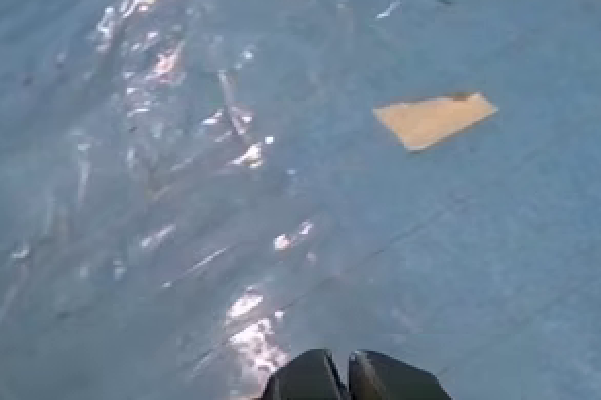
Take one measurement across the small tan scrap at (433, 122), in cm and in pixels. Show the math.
Real size: about 2.7 cm
Endpoints: (388, 128), (490, 116)
Size in the image = sqrt((490 - 388)^2 + (128 - 116)^2) = 103 px
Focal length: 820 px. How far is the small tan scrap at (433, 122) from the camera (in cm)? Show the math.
Distance = focal length * real size / size in the image = 820 * 2.7 / 103 = 21.5 cm
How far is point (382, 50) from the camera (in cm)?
25.2
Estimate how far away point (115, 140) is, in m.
0.290
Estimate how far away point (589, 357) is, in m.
0.152
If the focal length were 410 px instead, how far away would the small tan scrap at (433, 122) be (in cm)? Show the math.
Distance = focal length * real size / size in the image = 410 * 2.7 / 103 = 10.7 cm
